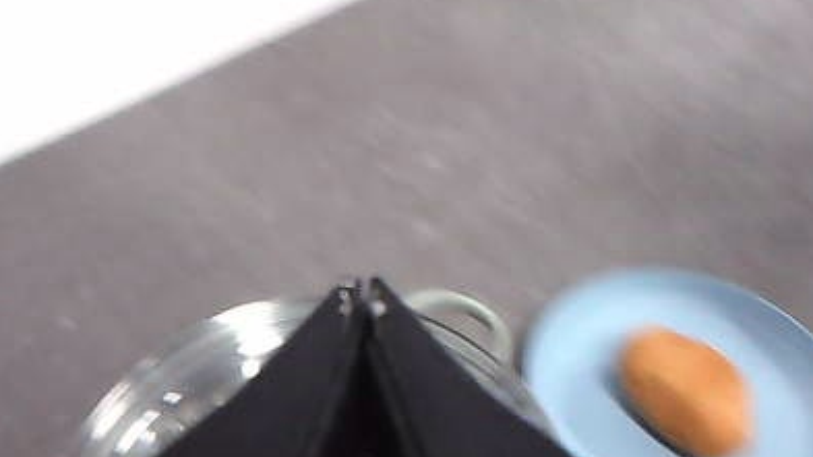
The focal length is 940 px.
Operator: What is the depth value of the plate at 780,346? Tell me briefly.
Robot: Somewhere near 618 mm.
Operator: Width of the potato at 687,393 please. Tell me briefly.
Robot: Just about 63 mm.
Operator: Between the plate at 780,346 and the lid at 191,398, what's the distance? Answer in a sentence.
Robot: They're about 386 mm apart.
